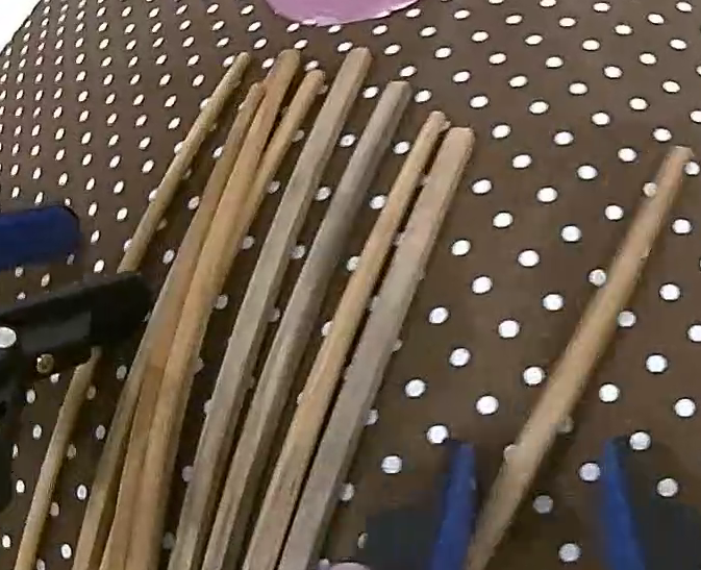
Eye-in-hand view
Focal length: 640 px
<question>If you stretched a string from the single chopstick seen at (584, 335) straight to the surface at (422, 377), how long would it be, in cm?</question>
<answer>3.9 centimeters</answer>
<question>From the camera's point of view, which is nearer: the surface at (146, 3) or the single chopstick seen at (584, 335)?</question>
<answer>the single chopstick seen at (584, 335)</answer>
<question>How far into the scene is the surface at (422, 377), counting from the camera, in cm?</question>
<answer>15.1 centimeters</answer>
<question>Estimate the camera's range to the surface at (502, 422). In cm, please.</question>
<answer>14.1 centimeters</answer>
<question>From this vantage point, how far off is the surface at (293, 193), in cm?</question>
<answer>17.9 centimeters</answer>
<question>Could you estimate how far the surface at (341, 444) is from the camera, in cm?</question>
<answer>14.7 centimeters</answer>
